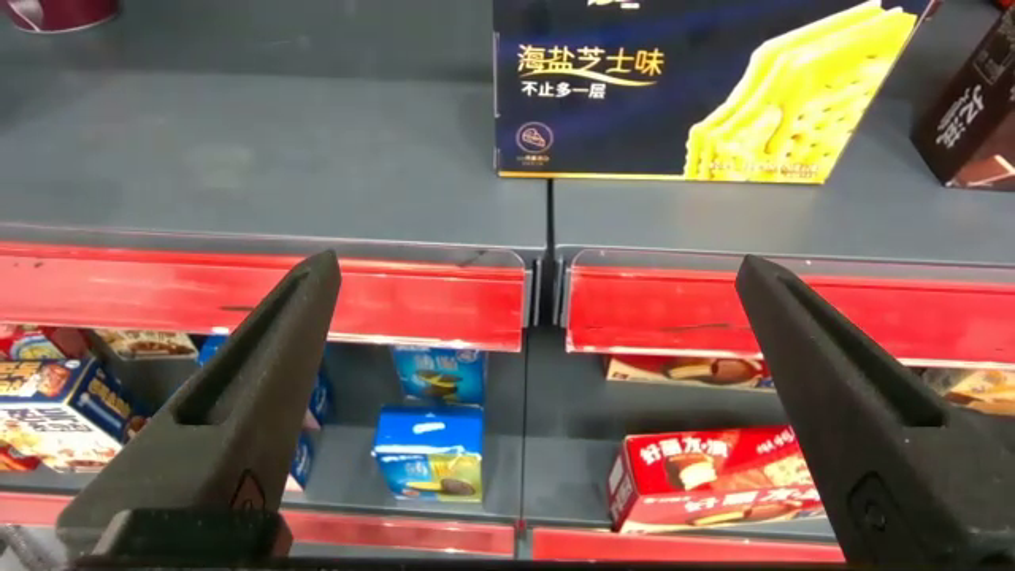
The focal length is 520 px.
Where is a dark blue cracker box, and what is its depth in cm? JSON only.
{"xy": [689, 88], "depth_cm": 22.3}
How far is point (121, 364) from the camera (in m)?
0.616
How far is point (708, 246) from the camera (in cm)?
23.2
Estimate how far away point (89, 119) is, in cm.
29.5
